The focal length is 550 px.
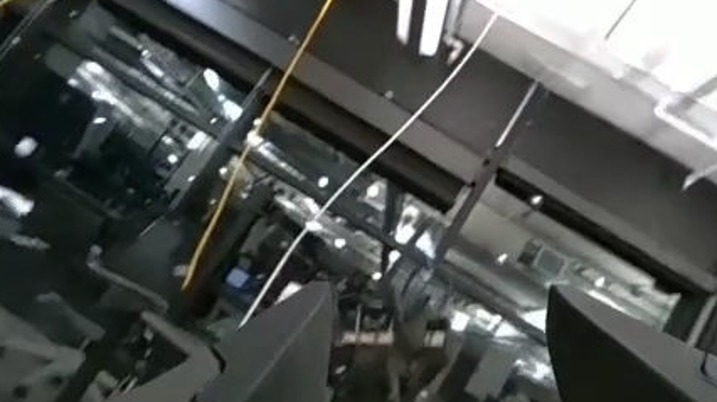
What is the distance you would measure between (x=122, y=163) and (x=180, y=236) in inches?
25.89

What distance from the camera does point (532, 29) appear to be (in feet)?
10.13

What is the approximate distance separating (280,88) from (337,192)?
0.77 m

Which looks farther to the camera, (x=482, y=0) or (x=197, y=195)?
(x=197, y=195)

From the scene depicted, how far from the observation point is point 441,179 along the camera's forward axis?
3484 millimetres

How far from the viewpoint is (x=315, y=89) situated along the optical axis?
3.54 metres

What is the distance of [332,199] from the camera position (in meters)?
3.48

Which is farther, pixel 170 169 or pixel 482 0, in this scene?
pixel 170 169

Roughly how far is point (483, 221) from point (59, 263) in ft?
7.92

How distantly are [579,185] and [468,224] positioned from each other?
2.438ft

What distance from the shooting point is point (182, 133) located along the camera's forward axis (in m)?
3.69

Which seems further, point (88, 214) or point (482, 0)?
point (482, 0)

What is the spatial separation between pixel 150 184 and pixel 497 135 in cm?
227.9

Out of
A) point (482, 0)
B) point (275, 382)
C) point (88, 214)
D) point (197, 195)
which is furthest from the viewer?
point (197, 195)

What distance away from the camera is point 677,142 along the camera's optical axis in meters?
3.21

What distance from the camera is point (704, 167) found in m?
3.28

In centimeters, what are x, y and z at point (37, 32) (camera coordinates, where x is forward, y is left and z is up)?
(377.4, 215.0, 113.0)

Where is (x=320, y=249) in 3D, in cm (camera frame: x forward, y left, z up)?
(343.3, 23.2, -30.7)

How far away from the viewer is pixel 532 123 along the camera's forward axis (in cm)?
347.7

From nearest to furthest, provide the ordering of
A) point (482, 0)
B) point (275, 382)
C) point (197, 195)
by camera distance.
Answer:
point (275, 382) → point (482, 0) → point (197, 195)

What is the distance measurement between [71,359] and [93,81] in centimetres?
180.5

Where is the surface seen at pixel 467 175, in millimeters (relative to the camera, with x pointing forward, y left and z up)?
(3440, -693, 159)

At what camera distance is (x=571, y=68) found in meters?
3.17
